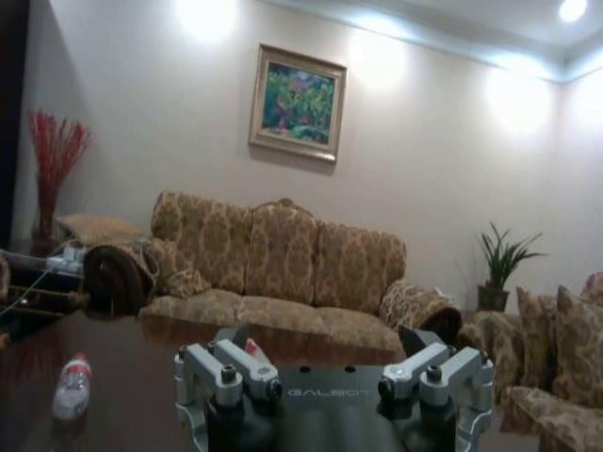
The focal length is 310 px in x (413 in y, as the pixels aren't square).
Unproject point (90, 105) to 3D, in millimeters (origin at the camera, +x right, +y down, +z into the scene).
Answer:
(-1782, -776, 2521)

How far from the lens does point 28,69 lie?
2.45 metres

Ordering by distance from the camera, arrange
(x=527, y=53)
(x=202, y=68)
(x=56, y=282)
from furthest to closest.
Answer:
(x=527, y=53) > (x=202, y=68) > (x=56, y=282)

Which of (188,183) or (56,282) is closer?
(56,282)

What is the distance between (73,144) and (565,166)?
4383mm

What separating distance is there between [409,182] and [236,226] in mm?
1636

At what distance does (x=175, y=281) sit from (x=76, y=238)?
0.73 metres

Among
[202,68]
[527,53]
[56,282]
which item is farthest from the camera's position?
[527,53]

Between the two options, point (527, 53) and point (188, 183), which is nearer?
point (188, 183)

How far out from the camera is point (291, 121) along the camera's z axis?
2.75 meters

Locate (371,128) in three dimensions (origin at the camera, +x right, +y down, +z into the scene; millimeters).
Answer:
(614, -709, 2836)

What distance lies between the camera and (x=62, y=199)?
8.242ft

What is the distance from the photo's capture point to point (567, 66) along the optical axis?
3037mm

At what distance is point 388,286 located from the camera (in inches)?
98.90

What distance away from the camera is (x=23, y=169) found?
8.112ft

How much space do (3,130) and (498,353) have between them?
11.665 feet

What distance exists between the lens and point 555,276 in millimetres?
2896

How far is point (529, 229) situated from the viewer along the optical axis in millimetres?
3066

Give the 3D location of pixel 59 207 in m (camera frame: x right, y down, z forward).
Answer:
(-2.032, -0.141, 2.508)

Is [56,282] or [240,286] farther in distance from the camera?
[240,286]

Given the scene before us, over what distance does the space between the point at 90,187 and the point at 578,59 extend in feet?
14.88

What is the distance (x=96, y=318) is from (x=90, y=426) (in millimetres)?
678

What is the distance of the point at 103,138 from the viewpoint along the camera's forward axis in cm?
254.1
